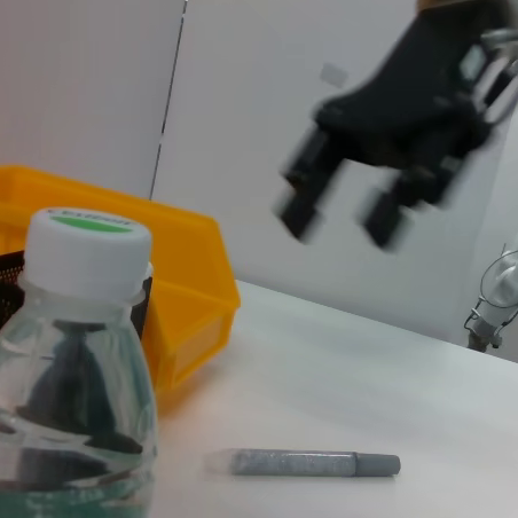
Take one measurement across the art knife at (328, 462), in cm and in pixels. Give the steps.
Actual size ~ 12.7 cm
Opposite edges: (205, 461), (400, 464)
Size in pixels = sqrt((400 - 205)**2 + (464 - 461)**2) = 195 px
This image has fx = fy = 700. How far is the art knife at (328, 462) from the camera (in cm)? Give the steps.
Depth = focal length * actual size / size in pixels = 700 * 12.7 / 195 = 45.6 cm
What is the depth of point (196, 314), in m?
0.539
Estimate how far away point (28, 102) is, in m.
0.608
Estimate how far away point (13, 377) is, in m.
0.180
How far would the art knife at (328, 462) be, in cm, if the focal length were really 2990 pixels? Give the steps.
Depth = focal length * actual size / size in pixels = 2990 * 12.7 / 195 = 194.7 cm
